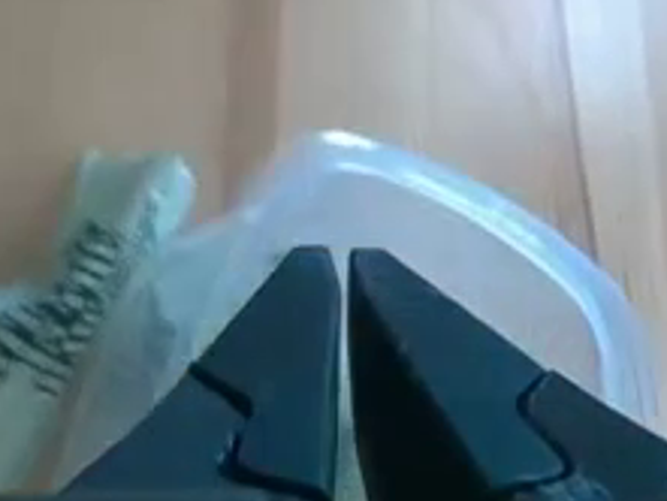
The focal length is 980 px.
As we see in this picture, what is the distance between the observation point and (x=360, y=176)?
0.490ft

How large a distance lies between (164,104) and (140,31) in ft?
0.048

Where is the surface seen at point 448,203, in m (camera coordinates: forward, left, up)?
(0.154, -0.017, 0.008)

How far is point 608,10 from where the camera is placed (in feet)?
0.929

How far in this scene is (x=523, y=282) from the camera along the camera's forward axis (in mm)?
158

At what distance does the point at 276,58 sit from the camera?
203 mm

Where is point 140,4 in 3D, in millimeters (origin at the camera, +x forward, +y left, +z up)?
(184, 37, 47)

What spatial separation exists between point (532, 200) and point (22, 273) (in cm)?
13.2

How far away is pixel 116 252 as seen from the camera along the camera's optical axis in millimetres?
172

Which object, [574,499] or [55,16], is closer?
[574,499]

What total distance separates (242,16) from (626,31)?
136 mm

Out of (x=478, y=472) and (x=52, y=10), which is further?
(x=52, y=10)

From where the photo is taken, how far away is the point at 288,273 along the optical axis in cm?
10.0

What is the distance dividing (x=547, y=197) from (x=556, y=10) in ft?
0.181

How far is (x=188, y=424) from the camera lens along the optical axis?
0.069 meters

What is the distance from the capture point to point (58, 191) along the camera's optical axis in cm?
16.8

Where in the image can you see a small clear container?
[499,276]

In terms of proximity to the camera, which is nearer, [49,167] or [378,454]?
[378,454]
